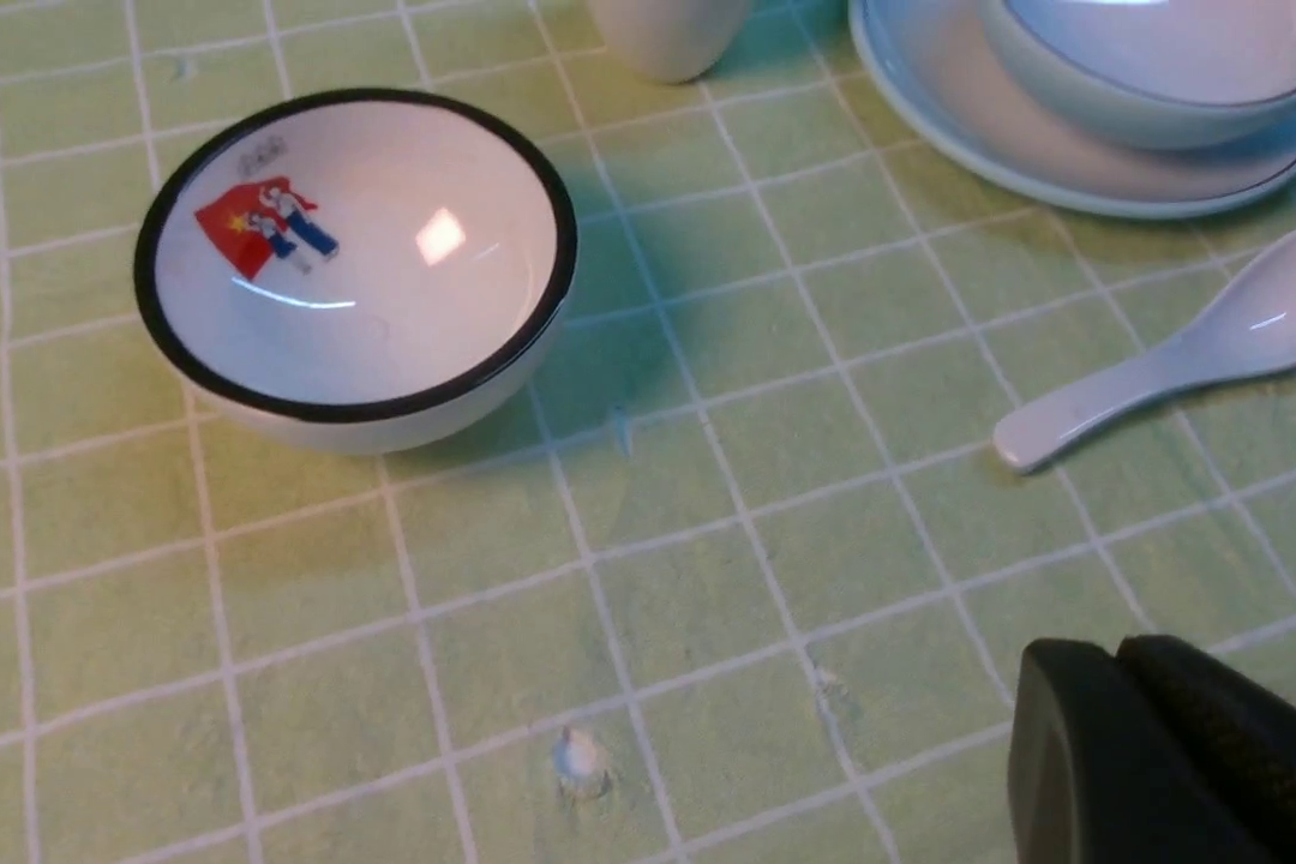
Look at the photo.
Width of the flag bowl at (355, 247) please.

Just about 4.6 in.

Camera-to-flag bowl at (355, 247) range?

Depth: 13.4 in.

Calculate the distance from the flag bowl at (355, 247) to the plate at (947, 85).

Around 8.8 in, point to point.

